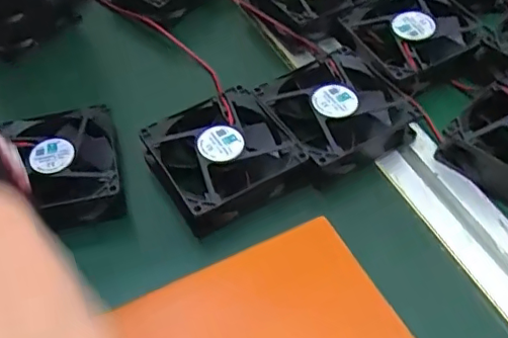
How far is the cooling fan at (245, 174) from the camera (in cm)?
36.6
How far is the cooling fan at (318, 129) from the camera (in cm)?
38.1
